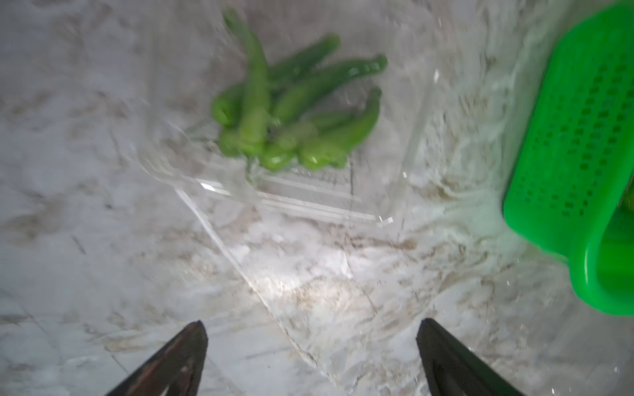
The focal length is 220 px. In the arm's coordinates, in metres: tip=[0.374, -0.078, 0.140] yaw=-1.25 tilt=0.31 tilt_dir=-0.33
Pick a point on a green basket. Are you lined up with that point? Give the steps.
Green basket: pixel (575, 162)
Spot straight below the gripper: (288, 230)
Gap right in the image ≈ 0.232 m
Gap up in the image ≈ 0.061 m
Image right, in the arm's axes = (cos(yaw), sin(yaw)) = (cos(-1.25), sin(-1.25)) = (0.315, -0.949)
Image up, in the arm's axes = (-sin(yaw), cos(yaw)) = (0.949, 0.315)
Move = gap right · image right + gap up · image up = 0.232 · (0.315, -0.949) + 0.061 · (0.949, 0.315) = (0.131, -0.201) m
Goal = tip + move = (0.374, -0.078) + (0.131, -0.201) = (0.505, -0.279) m
Length of the move = √(0.131² + (-0.201)²) = 0.240 m
Lined up (within 0.02 m)? 0.240 ≥ 0.02, so no
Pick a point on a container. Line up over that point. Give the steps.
Container: pixel (196, 59)
Spot straight below the gripper: (288, 230)
Gap right in the image ≈ -0.067 m
Gap up in the image ≈ 0.135 m
Image right, in the arm's axes = (cos(yaw), sin(yaw)) = (cos(-1.25), sin(-1.25)) = (0.315, -0.949)
Image up, in the arm's axes = (-sin(yaw), cos(yaw)) = (0.949, 0.315)
Move = gap right · image right + gap up · image up = -0.067 · (0.315, -0.949) + 0.135 · (0.949, 0.315) = (0.107, 0.106) m
Goal = tip + move = (0.374, -0.078) + (0.107, 0.106) = (0.481, 0.028) m
Length of the move = √(0.107² + 0.106²) = 0.151 m
Lined up before moving (within 0.02 m)? 0.151 ≥ 0.02, so no
